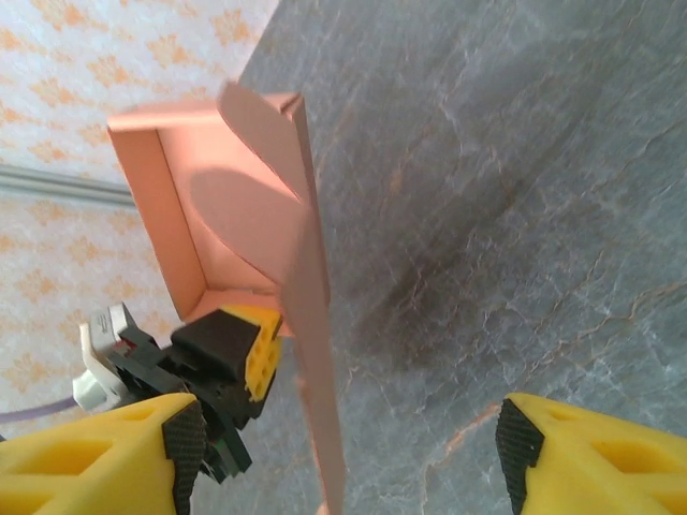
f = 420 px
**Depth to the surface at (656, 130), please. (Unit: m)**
The depth is 0.179 m.

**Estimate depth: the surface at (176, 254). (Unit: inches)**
Around 11.4 in.

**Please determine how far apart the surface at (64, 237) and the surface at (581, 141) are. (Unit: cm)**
It's about 82.0 cm.

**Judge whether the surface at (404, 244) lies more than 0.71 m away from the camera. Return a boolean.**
False

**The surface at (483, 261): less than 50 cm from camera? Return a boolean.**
True

